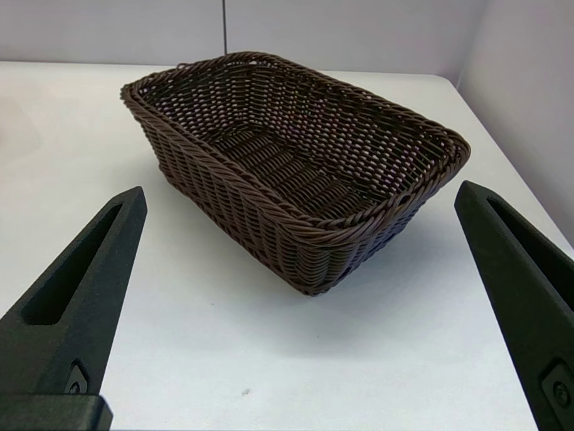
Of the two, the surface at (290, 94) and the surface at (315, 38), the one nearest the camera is the surface at (290, 94).
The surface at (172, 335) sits 327 mm from the camera.
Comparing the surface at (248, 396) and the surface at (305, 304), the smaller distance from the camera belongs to the surface at (248, 396).
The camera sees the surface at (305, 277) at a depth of 347 mm.
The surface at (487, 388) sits 311 mm from the camera.
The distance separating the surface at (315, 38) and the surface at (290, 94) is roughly 274 mm.
